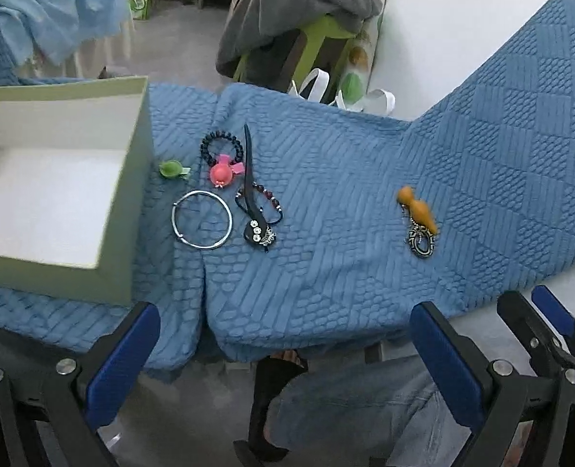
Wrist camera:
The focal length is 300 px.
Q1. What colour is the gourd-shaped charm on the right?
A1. Orange

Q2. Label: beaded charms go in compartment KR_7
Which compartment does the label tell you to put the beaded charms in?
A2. The beaded charms go in compartment KR_7.

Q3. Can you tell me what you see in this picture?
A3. I see several small beaded charms and a ring-shaped band spread on a quilted cover, with an open box to the left and my gripper's dark fingers at the lower edges.

Q4. In this picture, how far from the camera is the empty pale green box seen at <113, 232> in centimetres? No need to be exact. Number only.
A4. 17

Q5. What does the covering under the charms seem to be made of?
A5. Quilted fabric

